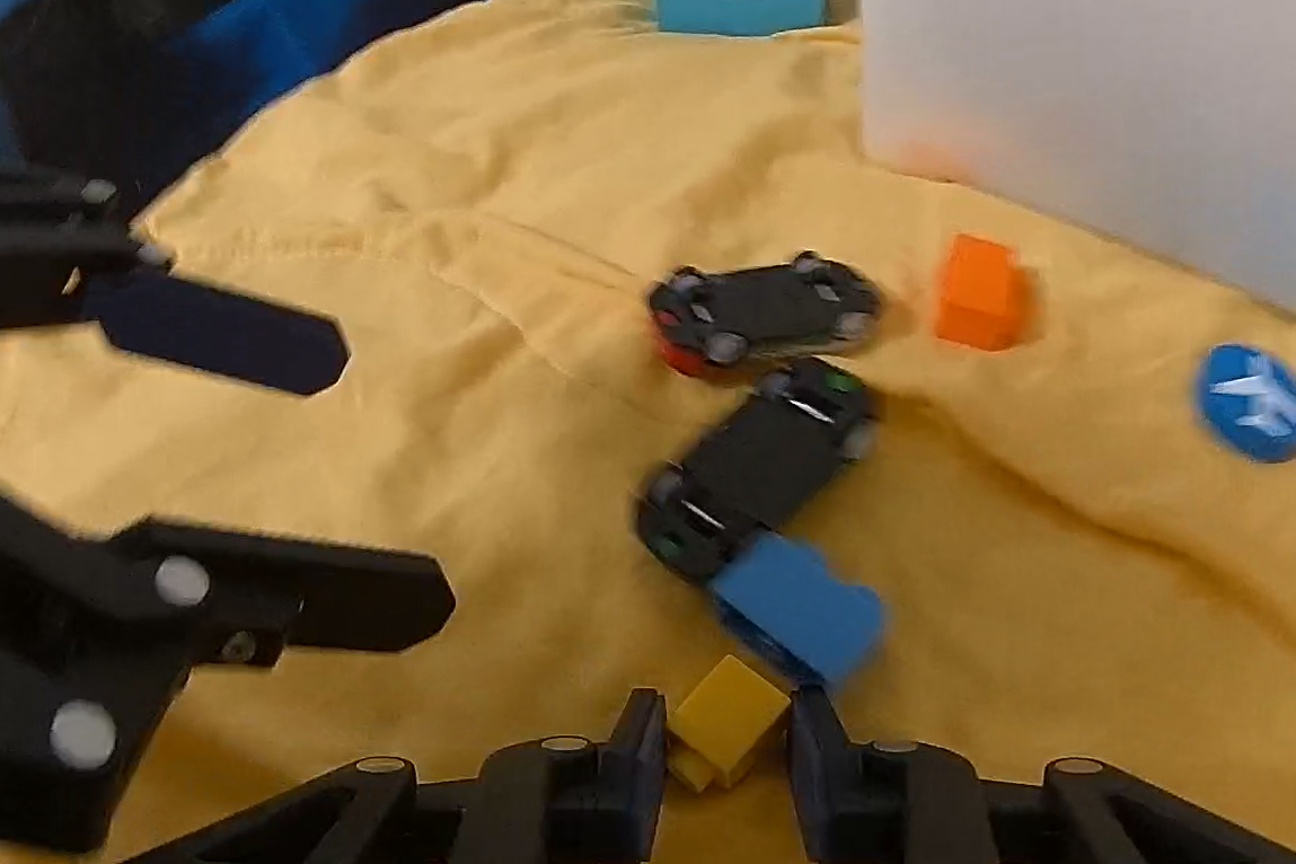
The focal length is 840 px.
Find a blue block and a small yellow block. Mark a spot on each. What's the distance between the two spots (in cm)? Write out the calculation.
Blue block: at (803, 613), depth ~ 16.2 cm
Small yellow block: at (730, 714), depth ~ 14.4 cm
Gap in the image plane ~ 2.1 cm
Depth gap = 16.2 - 14.4 = 1.8 cm
Distance = sqrt(gap in the image plane**2 + depth gap**2) = sqrt(2.1**2 + 1.8**2) = 2.8 cm
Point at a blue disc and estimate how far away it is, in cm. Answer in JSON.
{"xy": [1257, 400], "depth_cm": 19.6}
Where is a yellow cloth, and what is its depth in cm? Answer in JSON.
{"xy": [465, 206], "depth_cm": 26.1}
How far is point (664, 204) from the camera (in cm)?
25.3
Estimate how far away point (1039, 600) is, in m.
0.172
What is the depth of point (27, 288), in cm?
9.8
